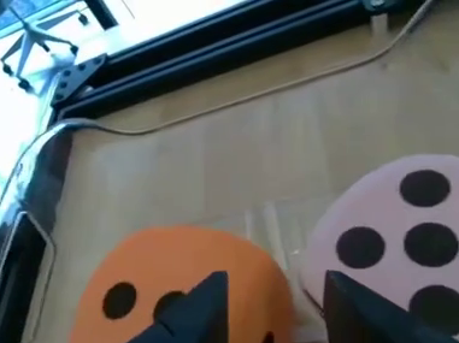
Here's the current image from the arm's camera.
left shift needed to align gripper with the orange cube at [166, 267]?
Yes
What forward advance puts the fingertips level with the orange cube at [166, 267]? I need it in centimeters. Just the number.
3.7
